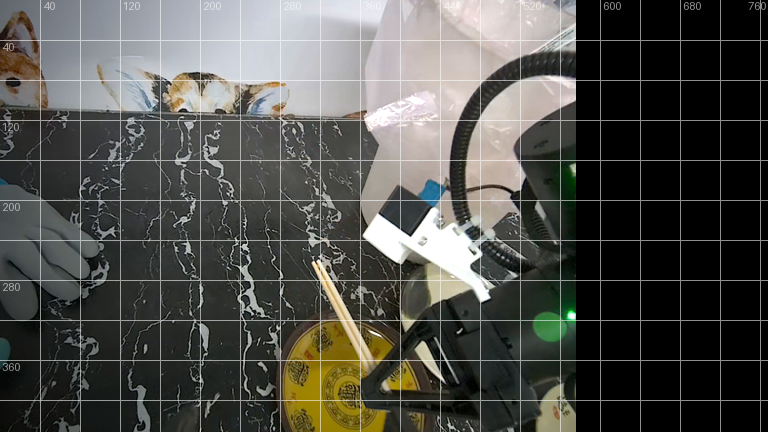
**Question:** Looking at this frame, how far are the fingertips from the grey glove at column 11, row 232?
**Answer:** 37.5 centimetres away.

